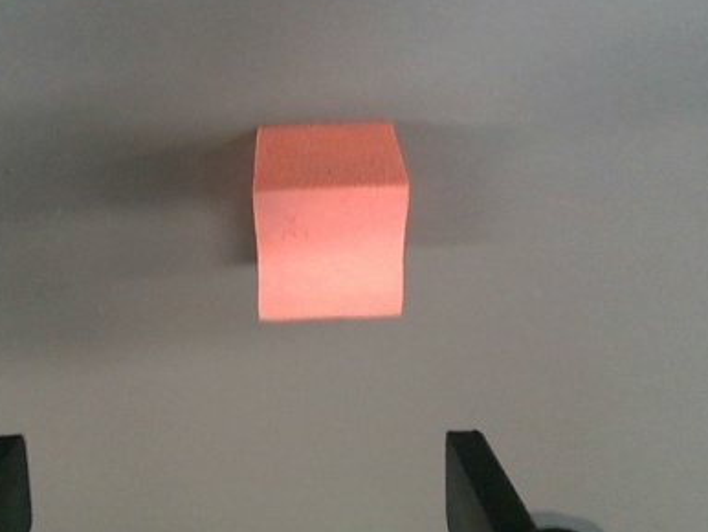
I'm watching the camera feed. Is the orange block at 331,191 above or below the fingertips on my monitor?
Above
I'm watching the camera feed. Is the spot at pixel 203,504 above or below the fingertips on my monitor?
Below
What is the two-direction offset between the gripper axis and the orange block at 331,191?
Right 2.9cm and up 4.5cm
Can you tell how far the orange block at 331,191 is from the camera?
~26.8cm
